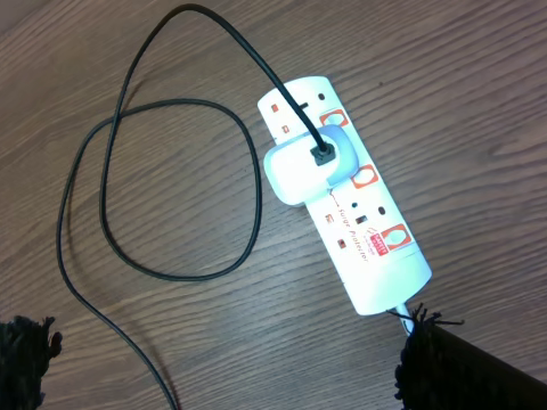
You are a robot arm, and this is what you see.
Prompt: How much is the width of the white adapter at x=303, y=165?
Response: The white adapter at x=303, y=165 is approximately 1.9 inches in width.

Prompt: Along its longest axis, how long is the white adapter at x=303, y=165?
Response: The longest side of the white adapter at x=303, y=165 is approximately 2.7 inches.

